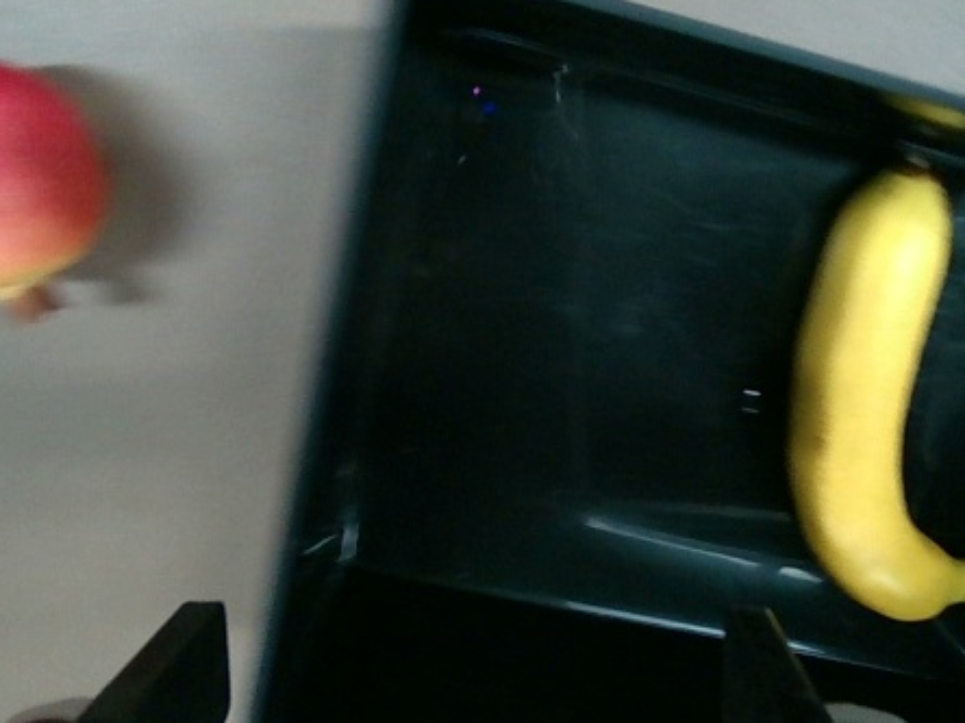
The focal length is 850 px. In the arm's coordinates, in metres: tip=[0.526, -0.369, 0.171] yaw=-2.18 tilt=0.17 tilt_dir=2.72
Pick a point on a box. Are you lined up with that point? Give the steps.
Box: pixel (524, 411)
Going straight down, the gripper lands at: (486, 378)
Gap right in the image ≈ 0.014 m
Gap up in the image ≈ -0.015 m
Image right, in the arm's axes = (cos(yaw), sin(yaw)) = (cos(-2.18), sin(-2.18)) = (-0.572, -0.820)
Image up, in the arm's axes = (-sin(yaw), cos(yaw)) = (0.820, -0.572)
Move = gap right × image right + gap up × image up = 0.014 × (-0.572, -0.820) + (-0.015) × (0.820, -0.572) = (-0.020, -0.003) m
Target = tip + move = (0.526, -0.369) + (-0.020, -0.003) = (0.506, -0.372) m
Length of the move = √((-0.020)² + (-0.003)²) = 0.02022 m
Lined up (within 0.02 m)? 0.02022 ≥ 0.02, so no
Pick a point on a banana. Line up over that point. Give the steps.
Banana: pixel (872, 387)
Going straight down, the gripper lands at: (486, 378)
Gap right in the image ≈ 0.138 m
Gap up in the image ≈ 0.003 m
Image right, in the arm's axes = (cos(yaw), sin(yaw)) = (cos(-2.18), sin(-2.18)) = (-0.572, -0.820)
Image up, in the arm's axes = (-sin(yaw), cos(yaw)) = (0.820, -0.572)
Move = gap right × image right + gap up × image up = 0.138 × (-0.572, -0.820) + 0.003 × (0.820, -0.572) = (-0.076, -0.115) m
Target = tip + move = (0.526, -0.369) + (-0.076, -0.115) = (0.450, -0.484) m
Length of the move = √((-0.076)² + (-0.115)²) = 0.138 m
Lined up to begin with (within 0.02 m)? 0.138 ≥ 0.02, so no
